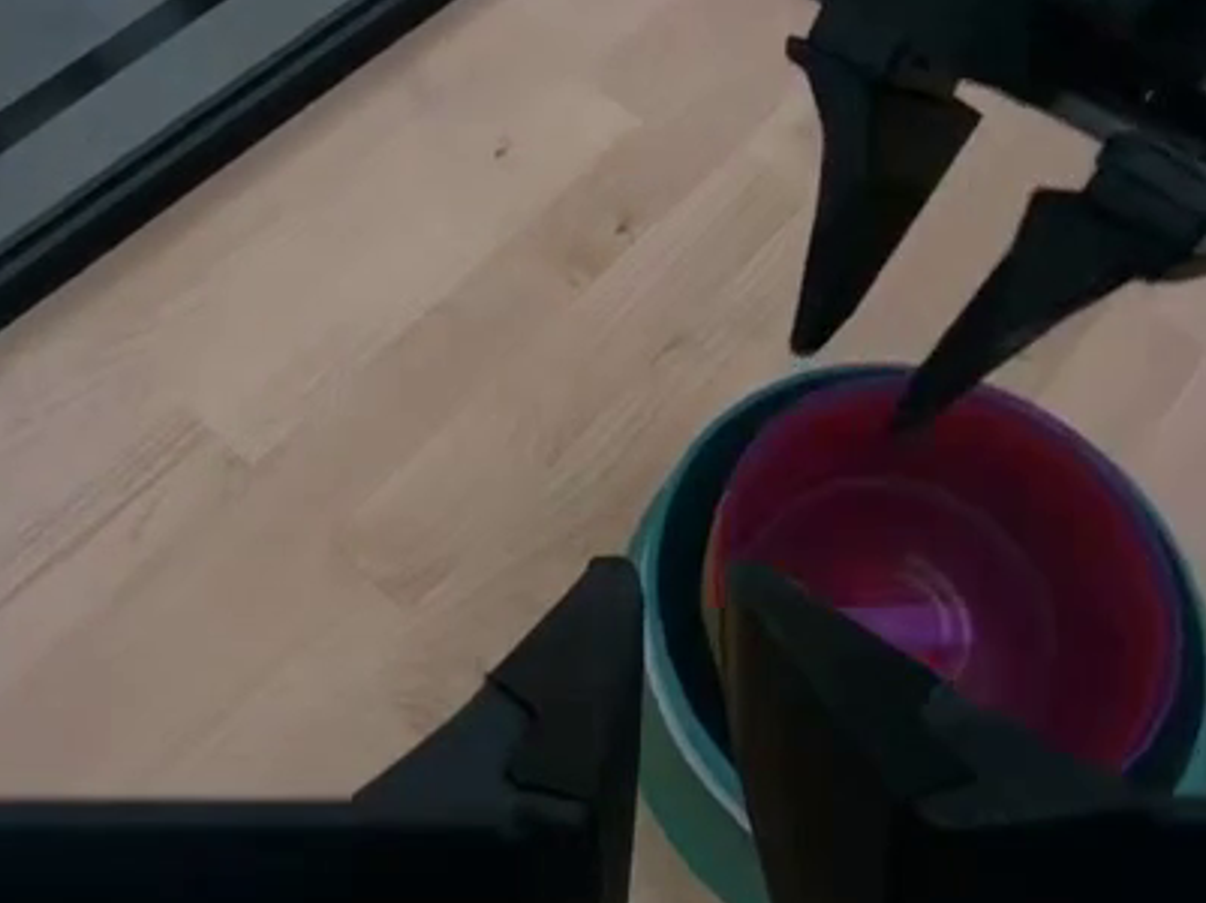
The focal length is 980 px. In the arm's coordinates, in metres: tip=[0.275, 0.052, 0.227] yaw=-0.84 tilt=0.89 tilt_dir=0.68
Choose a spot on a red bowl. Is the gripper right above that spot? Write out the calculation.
Red bowl: at (789, 501)
Going straight down, the gripper lands at: (589, 871)
Offset right in the picture ≈ 0.054 m
Offset up in the picture ≈ 0.091 m
Picture right, in the arm's axes = (cos(yaw), sin(yaw)) = (cos(-0.84), sin(-0.84)) = (0.667, -0.745)
Picture up, in the arm's axes = (-sin(yaw), cos(yaw)) = (0.745, 0.667)
Move = offset right * picture right + offset up * picture up = 0.054 * (0.667, -0.745) + 0.091 * (0.745, 0.667) = (0.104, 0.020) m
Goal = tip + move = (0.275, 0.052) + (0.104, 0.020) = (0.379, 0.072) m
Distance to move = sqrt(0.104^2 + 0.020^2) = 0.106 m
Lined up (within 0.02 m)? 0.106 >= 0.02, so no
